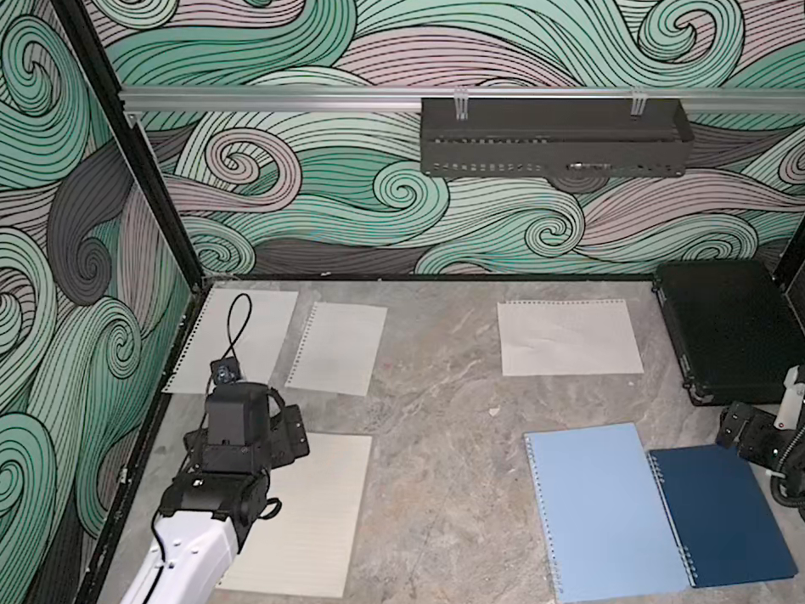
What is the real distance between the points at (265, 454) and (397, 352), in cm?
45.5
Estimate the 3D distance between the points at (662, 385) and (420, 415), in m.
0.421
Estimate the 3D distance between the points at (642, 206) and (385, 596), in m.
0.809
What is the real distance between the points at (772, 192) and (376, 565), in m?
0.938
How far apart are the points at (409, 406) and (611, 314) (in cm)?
43.1
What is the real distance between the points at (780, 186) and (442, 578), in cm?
89.8
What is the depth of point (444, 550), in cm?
88.6
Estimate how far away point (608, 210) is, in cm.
116.5
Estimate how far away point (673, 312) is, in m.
1.120
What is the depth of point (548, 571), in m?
0.860
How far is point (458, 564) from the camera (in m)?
0.869
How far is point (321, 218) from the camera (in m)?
1.188
